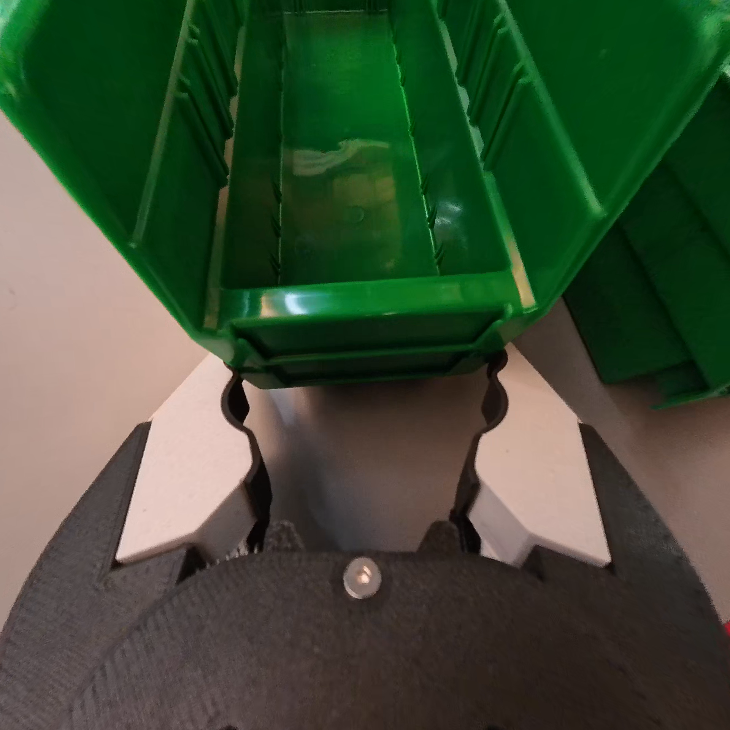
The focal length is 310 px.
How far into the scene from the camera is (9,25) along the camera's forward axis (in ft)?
0.135

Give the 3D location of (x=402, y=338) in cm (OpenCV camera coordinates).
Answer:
(1.2, -0.9, 9.8)

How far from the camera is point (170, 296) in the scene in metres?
0.071

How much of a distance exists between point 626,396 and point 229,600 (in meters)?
0.200

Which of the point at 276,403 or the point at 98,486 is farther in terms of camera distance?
the point at 276,403

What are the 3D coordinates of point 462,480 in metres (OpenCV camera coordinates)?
(0.025, 0.029, 0.078)

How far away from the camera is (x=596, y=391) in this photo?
6.48 inches

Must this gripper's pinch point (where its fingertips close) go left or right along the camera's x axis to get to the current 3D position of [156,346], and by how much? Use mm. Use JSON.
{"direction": "left", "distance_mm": 114}

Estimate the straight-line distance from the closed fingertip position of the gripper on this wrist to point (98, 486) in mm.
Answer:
111

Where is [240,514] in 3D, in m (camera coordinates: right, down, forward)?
(-0.027, 0.033, 0.067)

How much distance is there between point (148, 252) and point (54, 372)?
0.155 meters

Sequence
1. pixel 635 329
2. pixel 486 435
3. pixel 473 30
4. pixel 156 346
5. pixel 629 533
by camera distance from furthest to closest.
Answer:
pixel 156 346, pixel 635 329, pixel 473 30, pixel 486 435, pixel 629 533

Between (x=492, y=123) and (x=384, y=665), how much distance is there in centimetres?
13.3

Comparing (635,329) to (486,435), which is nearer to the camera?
(486,435)

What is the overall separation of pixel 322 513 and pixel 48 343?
0.173 meters

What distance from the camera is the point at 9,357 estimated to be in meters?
0.162

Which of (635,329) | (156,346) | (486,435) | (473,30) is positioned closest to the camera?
(486,435)

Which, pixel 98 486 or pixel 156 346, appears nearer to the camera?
pixel 98 486

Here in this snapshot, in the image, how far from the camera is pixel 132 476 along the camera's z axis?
0.228 ft

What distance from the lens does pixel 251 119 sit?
0.410ft

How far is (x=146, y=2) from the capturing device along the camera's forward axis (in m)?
0.069

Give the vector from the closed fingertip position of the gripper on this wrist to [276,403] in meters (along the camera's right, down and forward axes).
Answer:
(-0.046, 0.035, 0.006)

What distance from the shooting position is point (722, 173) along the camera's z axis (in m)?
0.097

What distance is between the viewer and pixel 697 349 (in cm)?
11.3

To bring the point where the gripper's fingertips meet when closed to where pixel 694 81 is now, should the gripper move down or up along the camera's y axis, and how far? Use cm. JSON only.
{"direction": "up", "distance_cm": 2.7}

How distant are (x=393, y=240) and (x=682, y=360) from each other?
0.130 m

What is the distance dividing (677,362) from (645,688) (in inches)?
5.08
